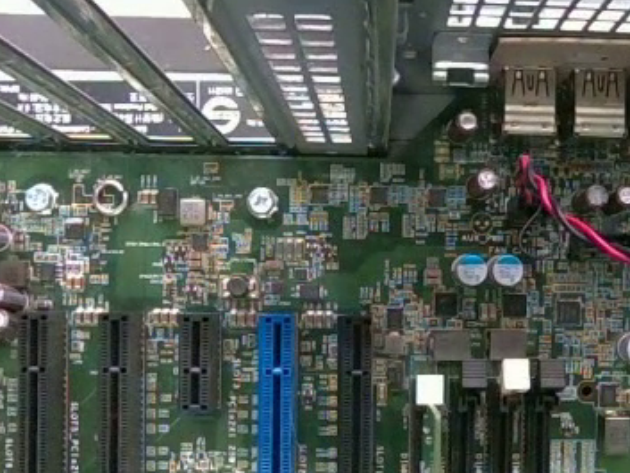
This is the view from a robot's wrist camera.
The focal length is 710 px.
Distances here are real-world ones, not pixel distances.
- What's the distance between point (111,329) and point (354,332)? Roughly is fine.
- 6 centimetres
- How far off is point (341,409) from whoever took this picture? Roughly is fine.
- 19 centimetres
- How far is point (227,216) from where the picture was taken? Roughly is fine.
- 20 centimetres
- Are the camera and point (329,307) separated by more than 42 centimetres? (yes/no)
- No
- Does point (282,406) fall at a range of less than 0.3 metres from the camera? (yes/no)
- Yes
